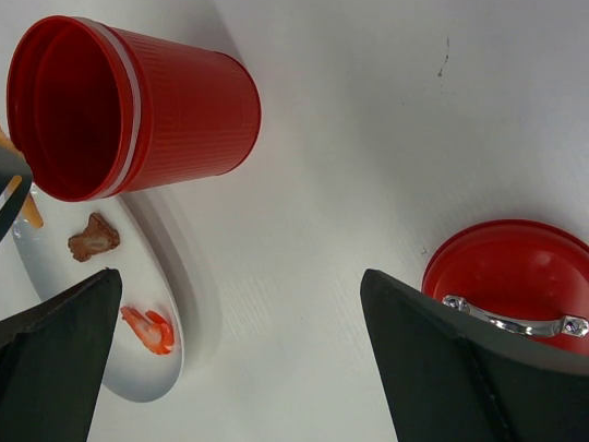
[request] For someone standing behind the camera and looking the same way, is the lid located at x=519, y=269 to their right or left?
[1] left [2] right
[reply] 2
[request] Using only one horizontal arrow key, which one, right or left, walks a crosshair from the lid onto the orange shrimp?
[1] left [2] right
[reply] 1
